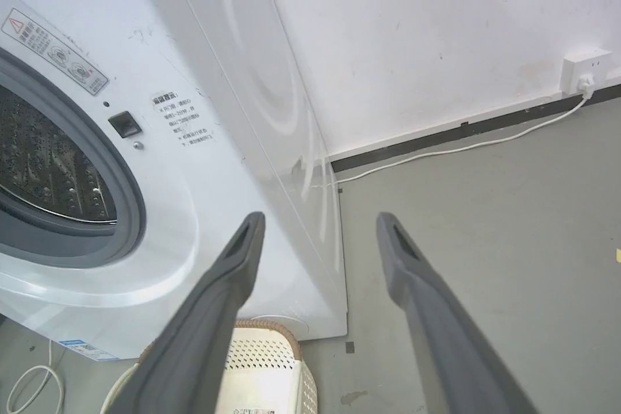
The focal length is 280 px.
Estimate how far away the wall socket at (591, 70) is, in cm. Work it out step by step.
Real span ≈ 11.2 cm
Opposite edges: (561, 76), (610, 67)
Apparent span = √((610 − 561)² + (76 − 67)²) = 50 px
Depth = focal length × real span / apparent span = 280 × 11.2 / 50 = 62.7 cm
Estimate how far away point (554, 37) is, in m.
0.645
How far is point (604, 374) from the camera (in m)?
0.366
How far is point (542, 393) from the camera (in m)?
0.377
